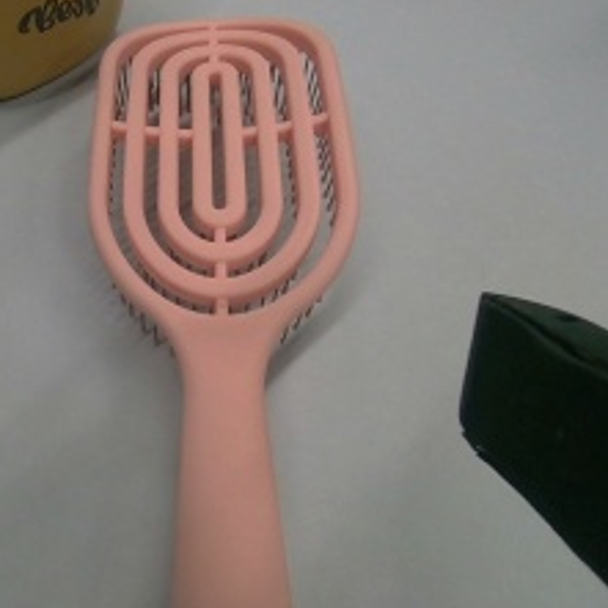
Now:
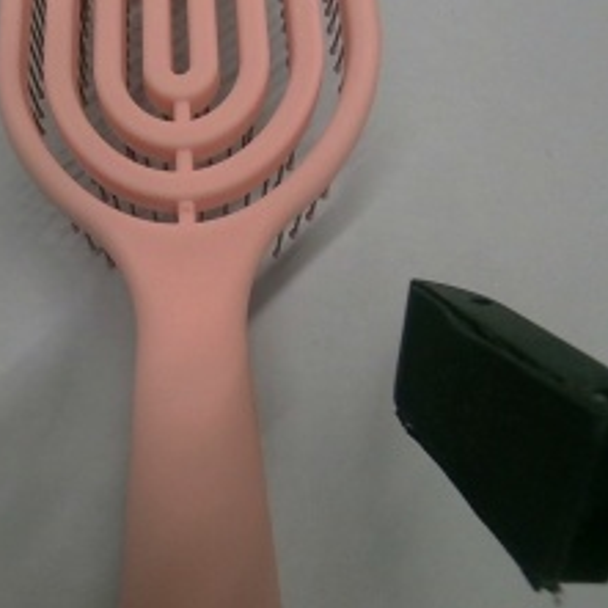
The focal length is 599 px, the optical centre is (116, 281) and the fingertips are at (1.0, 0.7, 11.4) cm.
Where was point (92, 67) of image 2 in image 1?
[155, 200]
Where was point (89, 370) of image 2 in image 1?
[138, 423]
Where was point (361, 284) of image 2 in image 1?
[347, 366]
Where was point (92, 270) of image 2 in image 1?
[142, 346]
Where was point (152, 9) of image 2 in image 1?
[199, 162]
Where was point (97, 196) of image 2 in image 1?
[157, 291]
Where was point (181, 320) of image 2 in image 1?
[216, 387]
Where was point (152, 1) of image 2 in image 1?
[199, 157]
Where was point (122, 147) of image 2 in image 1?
[176, 257]
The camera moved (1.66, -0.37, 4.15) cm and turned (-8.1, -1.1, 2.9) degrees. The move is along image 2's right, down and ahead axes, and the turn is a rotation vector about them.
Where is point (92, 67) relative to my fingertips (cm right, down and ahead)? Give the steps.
Same point in image 1: (155, 200)
Lens distortion: small
With the camera's turn undone = (155, 200) rotated by (8.1, 1.1, -2.9) degrees = (161, 109)
Parallax in x = 161 - 92 = 69 px
Pixels from centre = 161 - 116 = 45 px
Depth = (focal length * move right - pixels from centre * move ahead) / parallax = (599 * 1.66 - 45 * 4.15) / 69 = (994.34 - 186.75) / 69 = 807.59 / 69 = 11.7 cm
Right of the camera = (x - centre x) * depth / focal length = (92 - 116) * 11.7 / 599 = -0.5 cm
Down from the camera = (y - centre y) * depth / focal length = (67 - 281) * 11.7 / 599 = -4.2 cm
Offset = (right, down, depth) - fingertips = (-0.5, -4.2, 11.7) - (1.0, 0.7, 11.4) = (-1.5, -4.9, 0.3) cm
Between the fingers? no
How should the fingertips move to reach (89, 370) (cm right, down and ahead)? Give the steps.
Same point in image 1: (138, 423)
Lens distortion: small
With the camera's turn undone = (138, 423) rotated by (8.1, 1.1, -2.9) degrees = (154, 334)
Parallax in x = 154 - 89 = 65 px
Pixels from centre = 154 - 116 = 38 px
Depth = (focal length * move right - pixels from centre * move ahead) / parallax = (599 * 1.66 - 38 * 4.15) / 65 = (994.34 - 157.7) / 65 = 836.64 / 65 = 12.9 cm
Right of the camera = (x - centre x) * depth / focal length = (89 - 116) * 12.9 / 599 = -0.6 cm
Down from the camera = (y - centre y) * depth / focal length = (370 - 281) * 12.9 / 599 = 1.9 cm
Offset = (right, down, depth) - fingertips = (-0.6, 1.9, 12.9) - (1.0, 0.7, 11.4) = (-1.6, 1.2, 1.5) cm
Between the fingers? maybe
